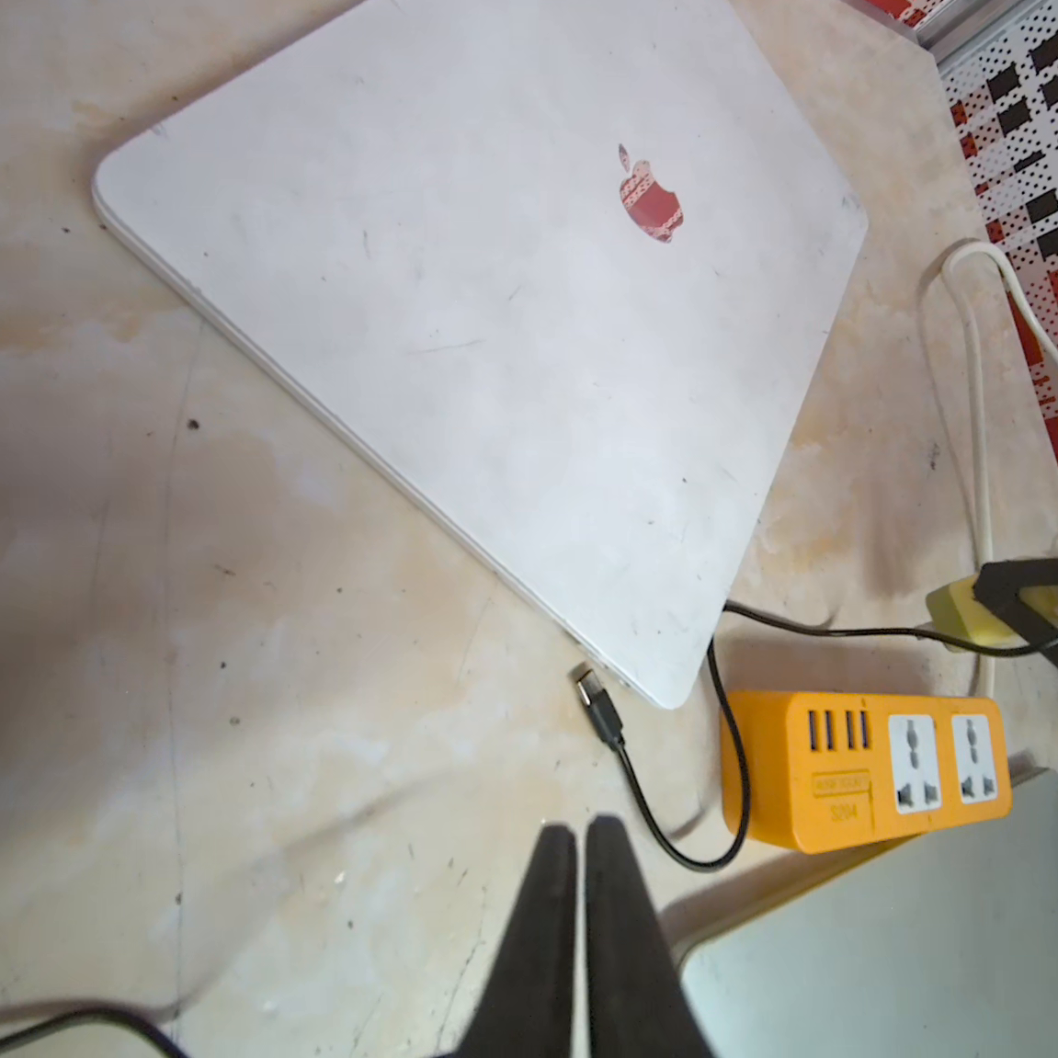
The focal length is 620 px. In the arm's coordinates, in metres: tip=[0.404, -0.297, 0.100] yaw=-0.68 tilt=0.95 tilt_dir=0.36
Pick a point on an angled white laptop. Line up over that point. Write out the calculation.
Angled white laptop: at (516, 219)
Going straight down, the gripper lands at: (390, 795)
Gap right in the picture ≈ 0.021 m
Gap up in the picture ≈ 0.168 m
Picture right, in the arm's axes = (cos(yaw), sin(yaw)) = (cos(-0.68), sin(-0.68)) = (0.778, -0.629)
Picture up, in the arm's axes = (-sin(yaw), cos(yaw)) = (0.629, 0.778)
Move = gap right * picture right + gap up * picture up = 0.021 * (0.778, -0.629) + 0.168 * (0.629, 0.778) = (0.122, 0.117) m
Goal = tip + move = (0.404, -0.297) + (0.122, 0.117) = (0.526, -0.180) m
Length of the move = sqrt(0.122^2 + 0.117^2) = 0.169 m
Lined up to begin with (within 0.02 m)? 0.169 >= 0.02, so no
